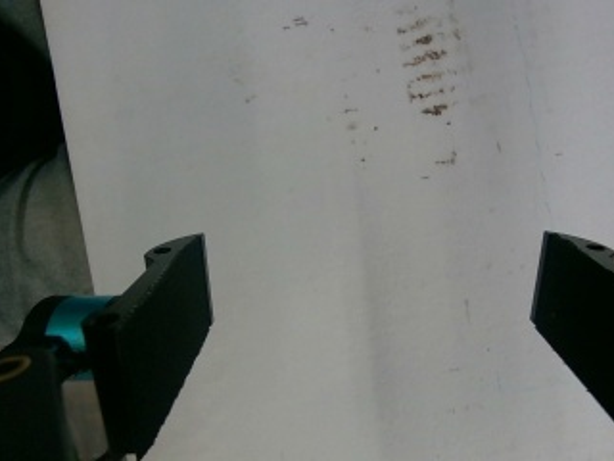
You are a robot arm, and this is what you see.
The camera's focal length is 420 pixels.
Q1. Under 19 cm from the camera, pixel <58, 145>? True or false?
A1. false

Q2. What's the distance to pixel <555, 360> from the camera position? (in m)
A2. 0.263 m

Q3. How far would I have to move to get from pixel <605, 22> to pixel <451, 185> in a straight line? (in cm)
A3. 14.4 cm

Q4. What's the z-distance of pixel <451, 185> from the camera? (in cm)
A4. 26.4 cm

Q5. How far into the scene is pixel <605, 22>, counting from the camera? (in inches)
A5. 10.1 in

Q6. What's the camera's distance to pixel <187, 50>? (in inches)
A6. 10.7 in

